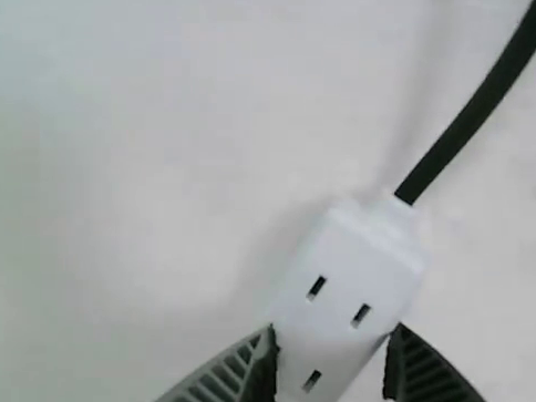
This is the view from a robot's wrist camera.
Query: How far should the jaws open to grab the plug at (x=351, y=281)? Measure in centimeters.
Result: I'd estimate 3.0 cm.
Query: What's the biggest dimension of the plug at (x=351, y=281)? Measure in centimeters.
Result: close to 6.0 cm
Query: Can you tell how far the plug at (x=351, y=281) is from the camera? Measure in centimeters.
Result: Roughly 12.3 cm.
